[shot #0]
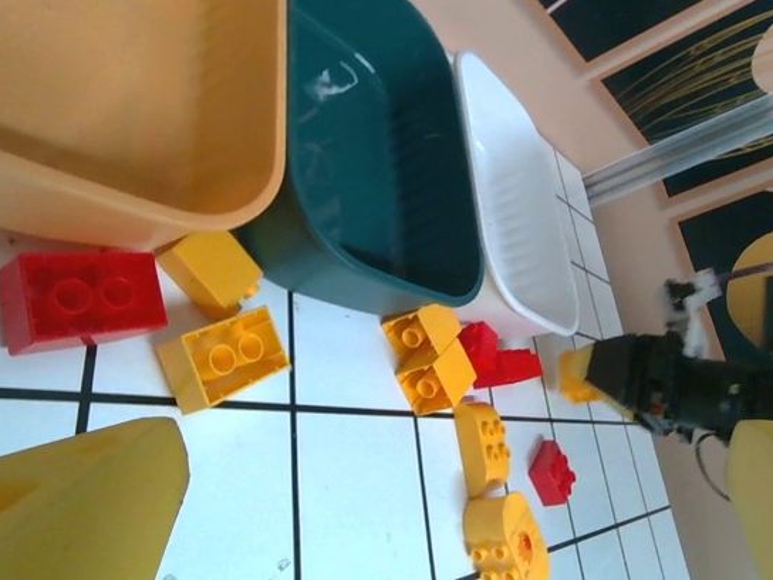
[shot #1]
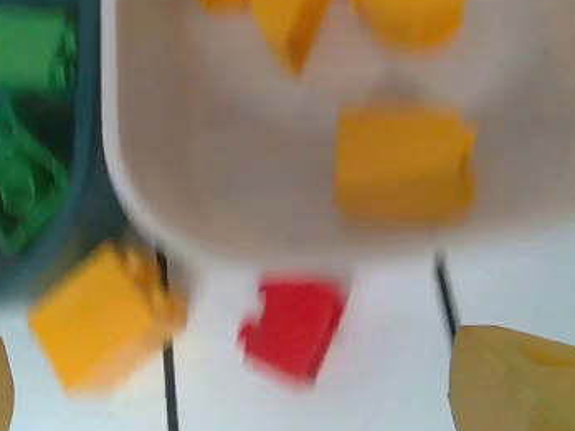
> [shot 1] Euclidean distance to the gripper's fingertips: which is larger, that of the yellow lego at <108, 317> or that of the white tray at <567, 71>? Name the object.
The white tray.
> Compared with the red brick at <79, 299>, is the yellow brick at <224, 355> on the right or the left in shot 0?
Right.
